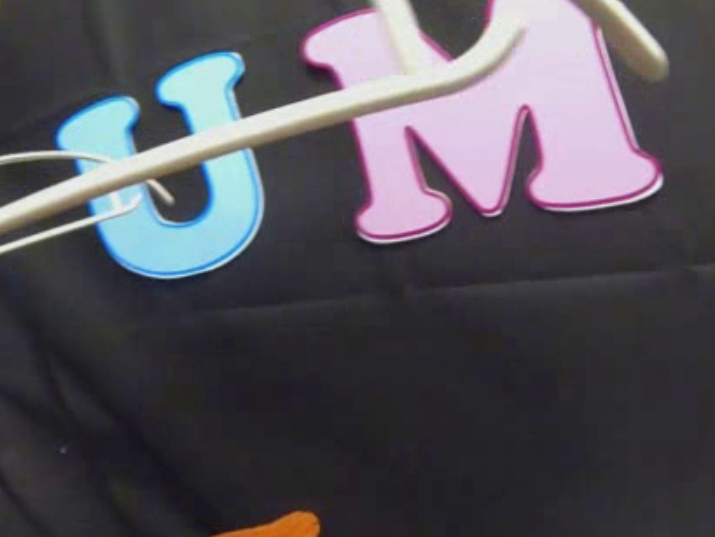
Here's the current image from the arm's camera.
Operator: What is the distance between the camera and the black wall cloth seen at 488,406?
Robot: 26.5 inches, roughly.
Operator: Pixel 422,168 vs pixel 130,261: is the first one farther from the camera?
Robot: no
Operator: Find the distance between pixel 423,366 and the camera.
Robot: Pixel 423,366 sits about 26.9 inches away.
